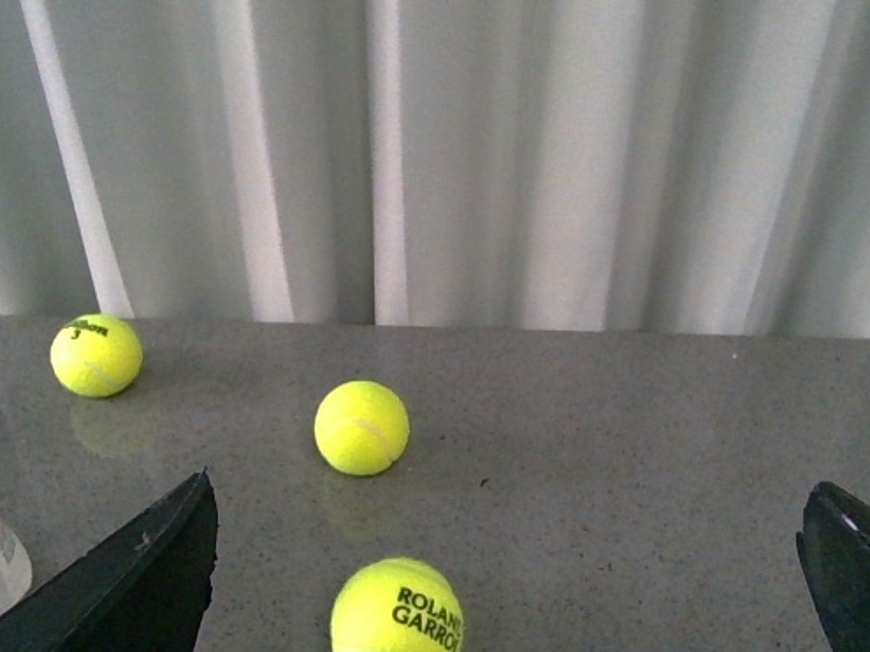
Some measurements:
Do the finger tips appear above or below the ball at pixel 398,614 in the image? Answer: above
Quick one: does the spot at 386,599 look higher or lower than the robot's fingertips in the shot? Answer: lower
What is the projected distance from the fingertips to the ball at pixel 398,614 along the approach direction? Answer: roughly 147 mm
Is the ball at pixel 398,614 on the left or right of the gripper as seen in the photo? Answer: left
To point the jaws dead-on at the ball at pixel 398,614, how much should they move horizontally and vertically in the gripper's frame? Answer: 29 mm left, 210 mm down
